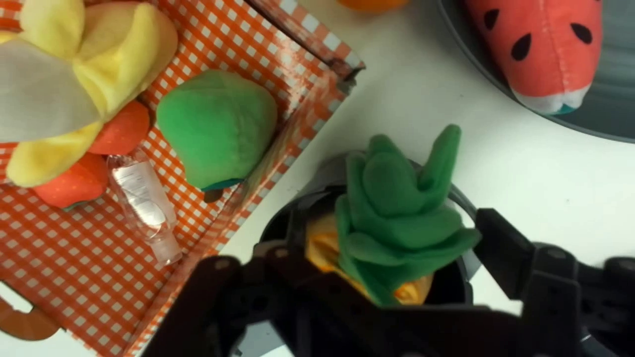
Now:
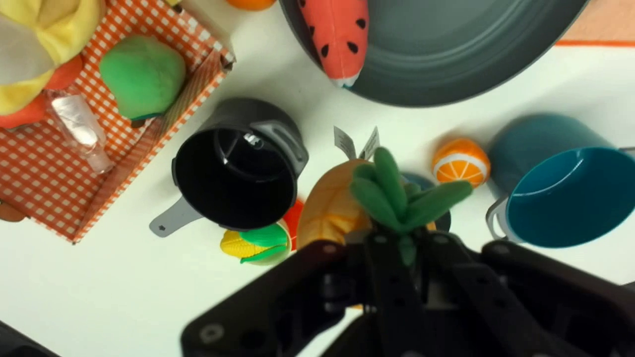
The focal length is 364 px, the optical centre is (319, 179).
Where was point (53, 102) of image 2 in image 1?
[115, 172]
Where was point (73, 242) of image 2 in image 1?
out of view
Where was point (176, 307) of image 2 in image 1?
out of view
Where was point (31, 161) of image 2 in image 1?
[83, 249]
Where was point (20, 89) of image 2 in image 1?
[55, 150]
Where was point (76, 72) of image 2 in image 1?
[142, 132]
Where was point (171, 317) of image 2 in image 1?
out of view
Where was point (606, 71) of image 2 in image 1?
out of view
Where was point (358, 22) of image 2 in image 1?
out of view
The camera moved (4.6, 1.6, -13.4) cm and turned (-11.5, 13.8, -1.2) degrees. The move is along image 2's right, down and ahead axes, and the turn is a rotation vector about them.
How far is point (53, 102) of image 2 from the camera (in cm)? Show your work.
Match in image 1: (115, 172)
Lens distortion: small
With the camera's turn undone = (115, 172) rotated by (11.5, -13.8, 1.2) degrees = (-29, 82)
Shift in x = -29 - 53 = -82 px
Pixels from centre = -29 - 319 = -348 px
Depth = (focal length * move right - pixels from centre * move ahead) / shift = (364 * 4.6 - (-348) * (-13.4)) / (-82) = (1674.4 - 4663.2) / (-82) = -2988.8 / (-82) = 36.4 cm
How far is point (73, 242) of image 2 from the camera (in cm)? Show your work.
Match in image 1: out of view, so can't triangulate
Depth: about 36.3 cm
